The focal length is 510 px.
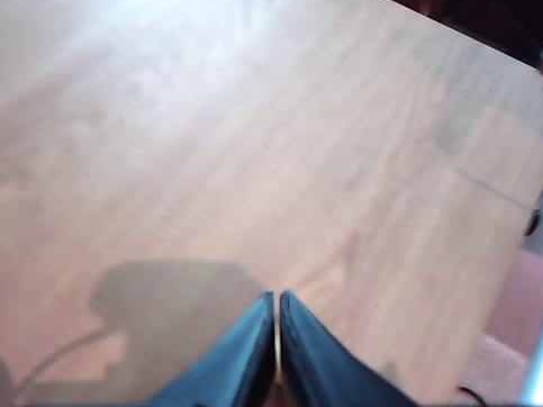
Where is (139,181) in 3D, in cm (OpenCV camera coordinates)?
(-8.6, -1.4, 33.1)

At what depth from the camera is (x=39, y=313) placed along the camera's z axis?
0.277 meters

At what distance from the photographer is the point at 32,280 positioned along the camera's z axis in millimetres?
286

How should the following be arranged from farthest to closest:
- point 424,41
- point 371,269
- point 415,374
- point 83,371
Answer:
point 424,41 > point 371,269 > point 415,374 > point 83,371

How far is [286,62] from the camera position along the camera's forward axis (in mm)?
411

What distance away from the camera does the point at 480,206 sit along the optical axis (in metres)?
0.359

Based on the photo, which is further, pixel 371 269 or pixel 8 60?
pixel 8 60

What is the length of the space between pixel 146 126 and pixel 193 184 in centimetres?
6.0

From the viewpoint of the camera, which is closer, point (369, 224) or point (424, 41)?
point (369, 224)

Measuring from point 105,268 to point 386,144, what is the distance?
215mm

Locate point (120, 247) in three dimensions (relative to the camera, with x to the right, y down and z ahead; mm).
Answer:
(-90, 27, 304)

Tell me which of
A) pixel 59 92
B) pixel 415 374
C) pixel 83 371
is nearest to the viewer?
pixel 83 371

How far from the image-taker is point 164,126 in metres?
0.358

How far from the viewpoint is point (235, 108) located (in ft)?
1.236

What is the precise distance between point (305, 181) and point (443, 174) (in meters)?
0.101

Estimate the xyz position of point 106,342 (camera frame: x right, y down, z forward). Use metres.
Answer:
(-0.089, 0.075, 0.273)

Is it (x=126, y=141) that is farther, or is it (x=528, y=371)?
(x=126, y=141)

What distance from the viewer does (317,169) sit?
357mm

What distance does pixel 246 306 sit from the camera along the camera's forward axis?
296 mm

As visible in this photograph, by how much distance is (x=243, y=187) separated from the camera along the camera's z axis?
0.340m

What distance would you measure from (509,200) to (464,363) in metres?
0.129

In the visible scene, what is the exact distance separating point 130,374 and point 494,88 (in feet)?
1.160
